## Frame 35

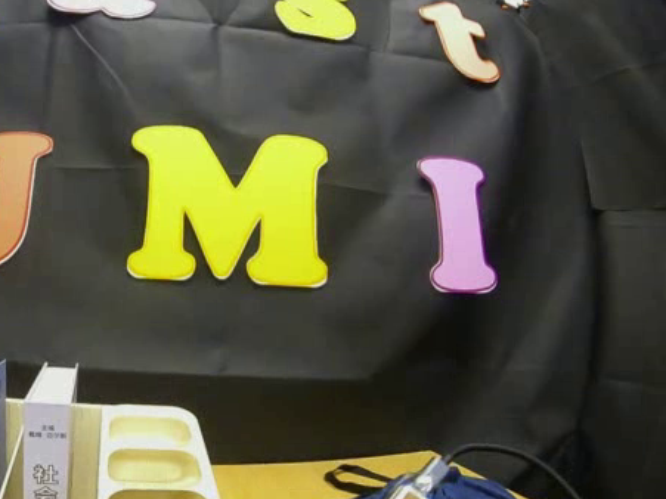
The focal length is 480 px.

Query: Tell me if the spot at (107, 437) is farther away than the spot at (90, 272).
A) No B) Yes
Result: A) No
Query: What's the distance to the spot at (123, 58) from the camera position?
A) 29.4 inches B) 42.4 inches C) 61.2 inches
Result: A) 29.4 inches
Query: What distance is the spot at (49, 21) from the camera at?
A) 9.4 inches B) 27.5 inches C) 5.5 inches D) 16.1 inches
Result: B) 27.5 inches
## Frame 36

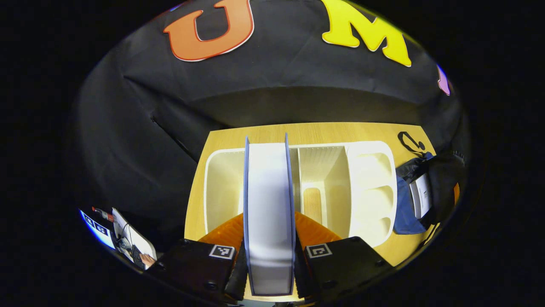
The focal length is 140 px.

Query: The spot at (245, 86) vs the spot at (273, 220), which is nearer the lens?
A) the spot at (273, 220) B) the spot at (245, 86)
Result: A) the spot at (273, 220)
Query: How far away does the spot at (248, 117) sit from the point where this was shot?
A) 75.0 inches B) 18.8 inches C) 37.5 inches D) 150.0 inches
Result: B) 18.8 inches
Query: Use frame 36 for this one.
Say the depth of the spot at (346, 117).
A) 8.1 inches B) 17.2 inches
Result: B) 17.2 inches
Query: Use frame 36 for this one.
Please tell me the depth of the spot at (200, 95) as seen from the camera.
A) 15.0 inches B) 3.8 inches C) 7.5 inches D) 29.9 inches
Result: A) 15.0 inches
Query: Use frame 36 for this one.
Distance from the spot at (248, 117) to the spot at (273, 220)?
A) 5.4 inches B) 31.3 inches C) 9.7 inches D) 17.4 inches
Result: D) 17.4 inches
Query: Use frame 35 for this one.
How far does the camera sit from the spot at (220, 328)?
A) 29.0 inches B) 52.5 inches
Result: A) 29.0 inches
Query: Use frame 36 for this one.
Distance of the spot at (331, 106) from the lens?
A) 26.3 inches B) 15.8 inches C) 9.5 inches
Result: B) 15.8 inches
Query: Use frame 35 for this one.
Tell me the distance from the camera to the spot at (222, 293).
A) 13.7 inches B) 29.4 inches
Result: B) 29.4 inches
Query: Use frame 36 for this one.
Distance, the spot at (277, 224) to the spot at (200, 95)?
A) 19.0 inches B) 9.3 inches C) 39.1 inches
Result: A) 19.0 inches
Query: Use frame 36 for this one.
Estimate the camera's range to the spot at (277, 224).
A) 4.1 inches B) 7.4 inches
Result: A) 4.1 inches
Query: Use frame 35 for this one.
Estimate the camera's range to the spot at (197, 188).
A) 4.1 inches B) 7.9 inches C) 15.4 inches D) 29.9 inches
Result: D) 29.9 inches
